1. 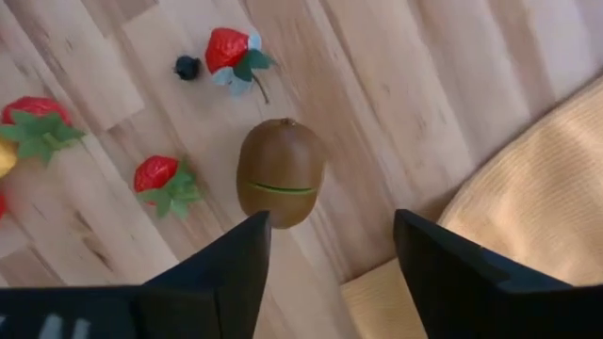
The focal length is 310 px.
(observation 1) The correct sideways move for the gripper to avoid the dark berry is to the right.
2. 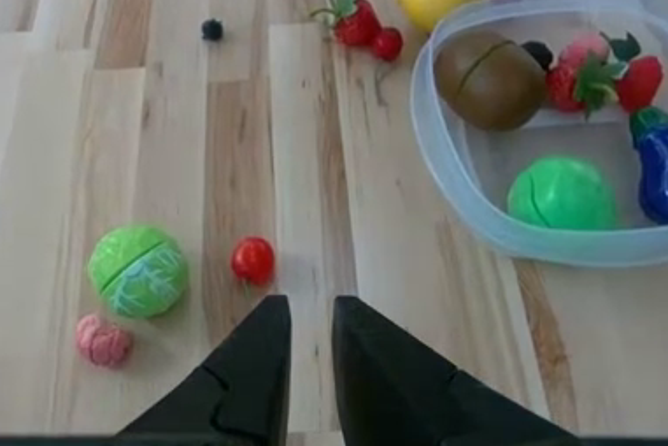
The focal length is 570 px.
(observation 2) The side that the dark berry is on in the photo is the left.
